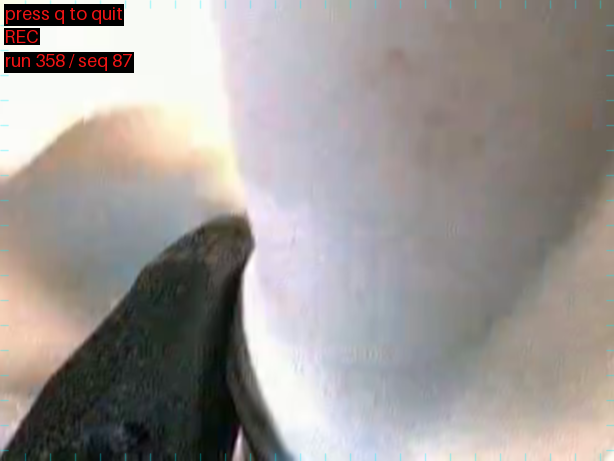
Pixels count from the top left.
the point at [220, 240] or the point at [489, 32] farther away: the point at [220, 240]
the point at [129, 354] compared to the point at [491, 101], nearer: the point at [491, 101]
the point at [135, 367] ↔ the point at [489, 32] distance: 5.2 centimetres
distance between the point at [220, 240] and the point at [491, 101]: 5.6 centimetres
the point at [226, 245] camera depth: 9.2 centimetres
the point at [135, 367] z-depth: 7.3 centimetres
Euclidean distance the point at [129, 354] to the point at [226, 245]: 2.2 centimetres
